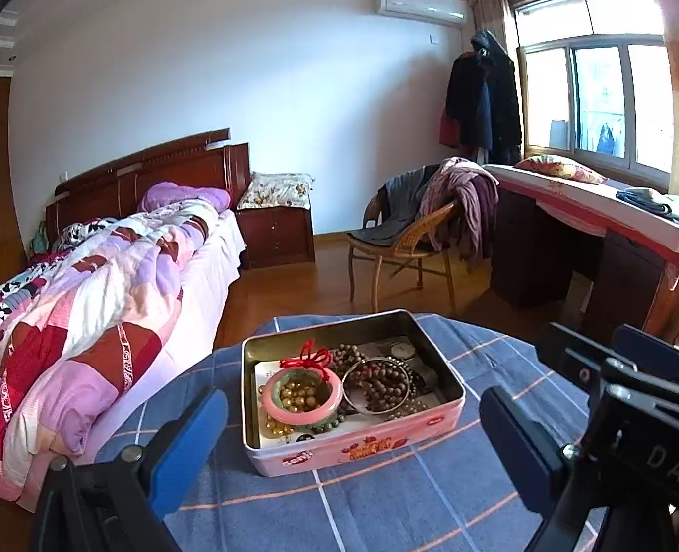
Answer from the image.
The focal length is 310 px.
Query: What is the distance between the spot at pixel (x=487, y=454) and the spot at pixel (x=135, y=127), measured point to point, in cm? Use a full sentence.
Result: The spot at pixel (x=487, y=454) and the spot at pixel (x=135, y=127) sit about 283.8 cm from each other.
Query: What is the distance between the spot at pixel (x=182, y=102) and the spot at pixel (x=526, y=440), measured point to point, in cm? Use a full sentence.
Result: The spot at pixel (x=182, y=102) and the spot at pixel (x=526, y=440) sit about 268.0 cm from each other.
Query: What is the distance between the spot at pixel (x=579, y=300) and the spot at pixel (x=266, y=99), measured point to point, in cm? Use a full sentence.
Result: The spot at pixel (x=579, y=300) and the spot at pixel (x=266, y=99) sit about 264.2 cm from each other.
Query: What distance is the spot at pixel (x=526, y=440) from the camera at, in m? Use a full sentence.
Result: The spot at pixel (x=526, y=440) has a depth from the camera of 0.066 m.
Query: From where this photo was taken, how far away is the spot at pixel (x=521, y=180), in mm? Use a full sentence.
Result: Relative to the camera, the spot at pixel (x=521, y=180) sits at a depth of 1205 mm.
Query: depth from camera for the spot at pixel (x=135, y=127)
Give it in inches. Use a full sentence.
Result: The spot at pixel (x=135, y=127) is at a depth of 73.6 in.
